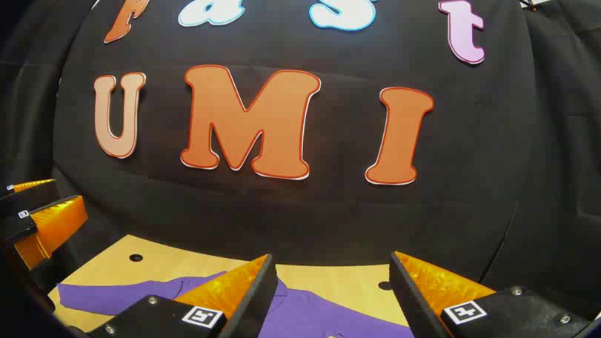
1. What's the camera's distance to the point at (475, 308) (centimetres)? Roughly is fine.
5 centimetres
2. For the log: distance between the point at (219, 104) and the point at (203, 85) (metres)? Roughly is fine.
0.07 metres
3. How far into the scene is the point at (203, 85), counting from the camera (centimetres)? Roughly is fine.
51 centimetres
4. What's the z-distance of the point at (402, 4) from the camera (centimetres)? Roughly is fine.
46 centimetres
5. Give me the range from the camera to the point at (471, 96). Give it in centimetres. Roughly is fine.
53 centimetres
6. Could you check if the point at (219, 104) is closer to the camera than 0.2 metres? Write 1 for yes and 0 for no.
0
